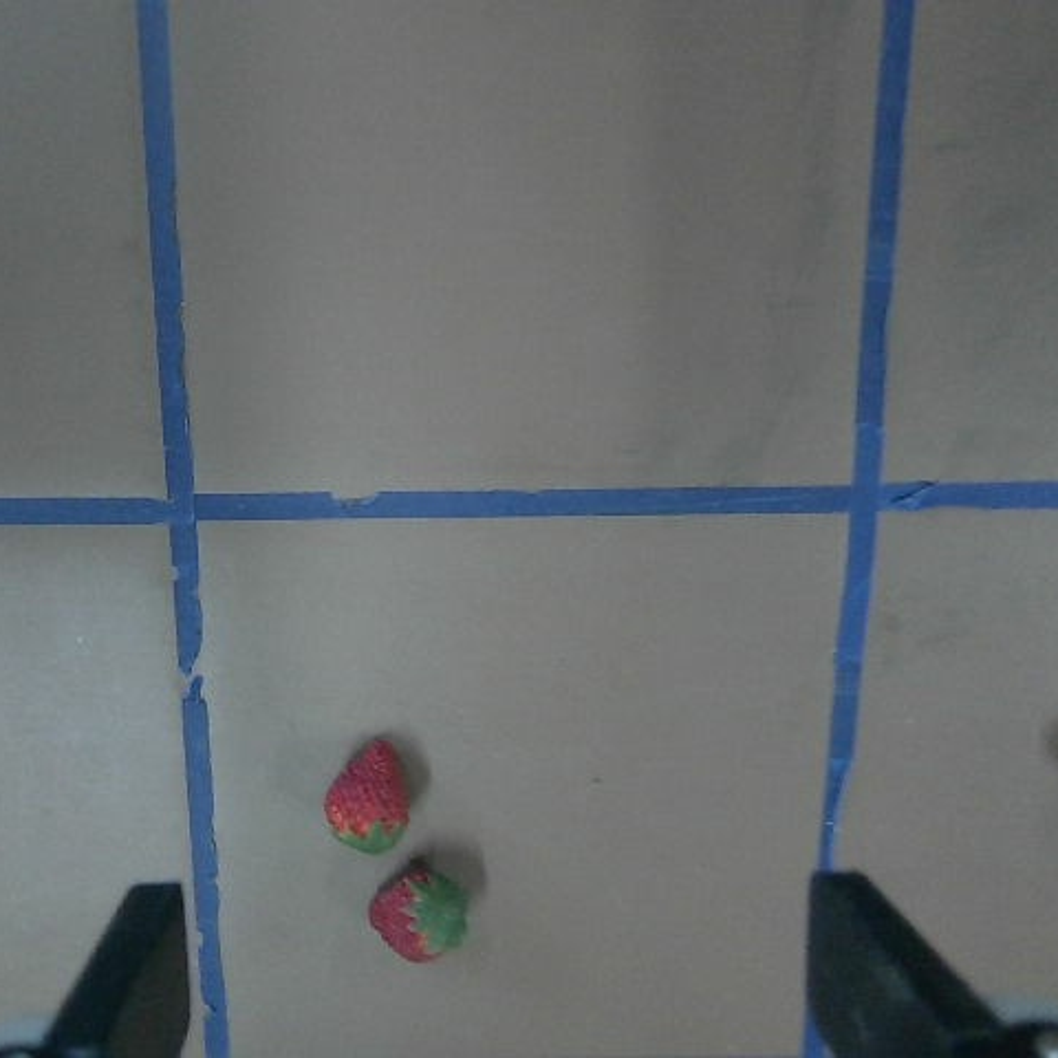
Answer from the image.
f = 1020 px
**Would you mind estimating how wide the strawberry near (369, 803) is in centimetres?**
3.3 centimetres

